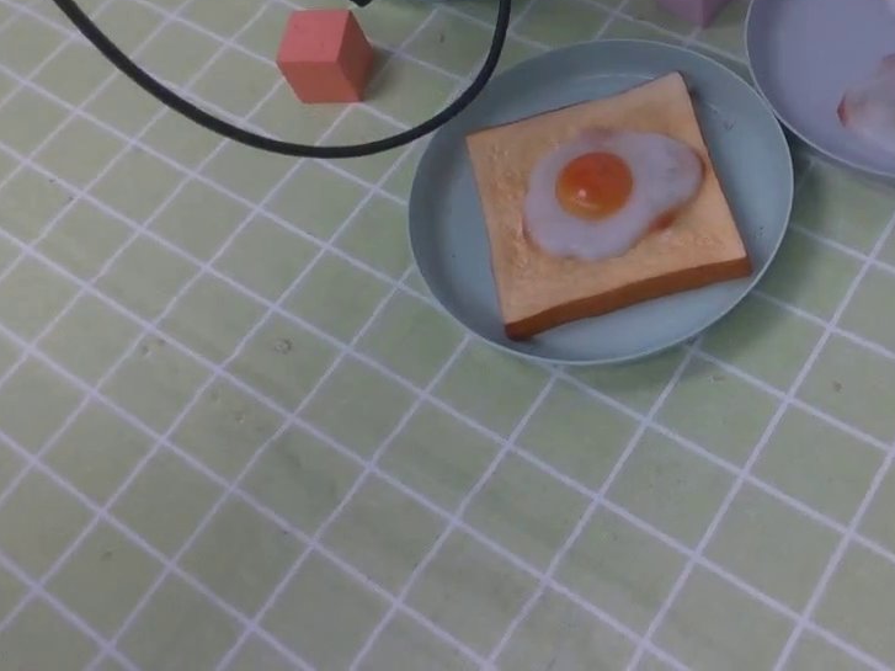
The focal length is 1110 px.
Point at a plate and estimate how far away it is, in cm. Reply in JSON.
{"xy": [581, 72], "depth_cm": 59.9}
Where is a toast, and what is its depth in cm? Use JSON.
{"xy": [554, 291], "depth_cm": 51.1}
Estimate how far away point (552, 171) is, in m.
0.55
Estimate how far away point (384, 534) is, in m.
0.49
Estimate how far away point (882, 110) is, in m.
0.55
